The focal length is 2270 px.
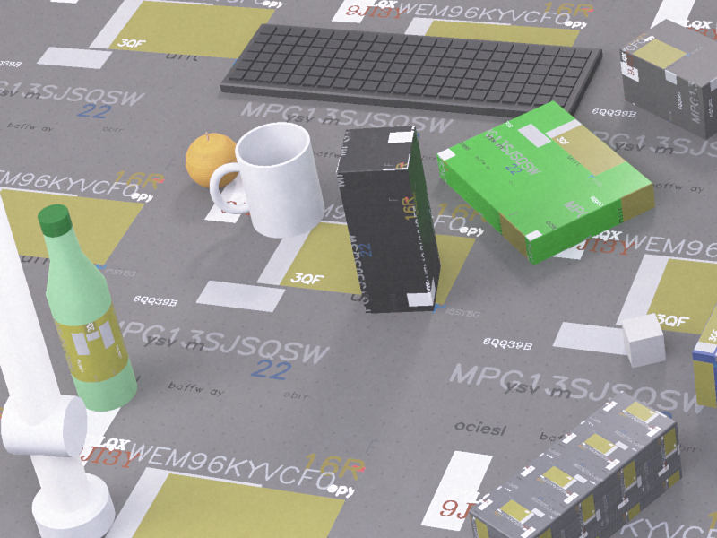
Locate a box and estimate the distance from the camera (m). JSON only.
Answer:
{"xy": [389, 219], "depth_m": 2.256}

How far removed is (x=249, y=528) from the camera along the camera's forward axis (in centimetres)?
212.6

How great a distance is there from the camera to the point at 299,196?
7.990ft

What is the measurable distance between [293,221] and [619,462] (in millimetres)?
576

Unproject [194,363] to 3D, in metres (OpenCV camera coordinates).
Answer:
(-0.168, 0.097, 2.324)

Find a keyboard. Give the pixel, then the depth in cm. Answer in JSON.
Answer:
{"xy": [411, 71], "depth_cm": 264.1}

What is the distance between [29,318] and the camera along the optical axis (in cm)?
200.1

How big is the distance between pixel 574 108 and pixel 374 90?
9.40 inches

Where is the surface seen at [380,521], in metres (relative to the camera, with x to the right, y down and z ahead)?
(0.020, 0.234, 2.105)

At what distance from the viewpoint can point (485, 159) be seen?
8.066 feet

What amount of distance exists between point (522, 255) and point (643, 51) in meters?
0.295

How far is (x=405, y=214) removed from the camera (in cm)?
225.0

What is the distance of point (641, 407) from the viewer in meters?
2.062

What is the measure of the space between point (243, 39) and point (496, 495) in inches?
37.58

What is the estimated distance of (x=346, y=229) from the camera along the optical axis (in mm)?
2456

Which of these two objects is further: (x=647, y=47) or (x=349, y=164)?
(x=647, y=47)

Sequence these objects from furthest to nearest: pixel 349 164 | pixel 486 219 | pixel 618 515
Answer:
pixel 486 219, pixel 349 164, pixel 618 515

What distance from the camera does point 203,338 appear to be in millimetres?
2353
